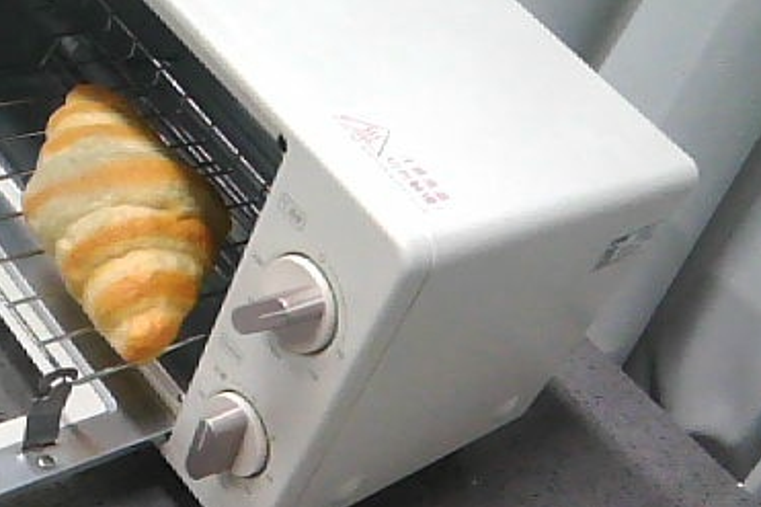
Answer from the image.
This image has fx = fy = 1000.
What's the depth of the bread in this frame?
a: 4.2 in b: 8.2 in c: 15.9 in
Answer:
c
In this image, is the bread narrower than 2.8 in?
a: Yes b: No
Answer:
b
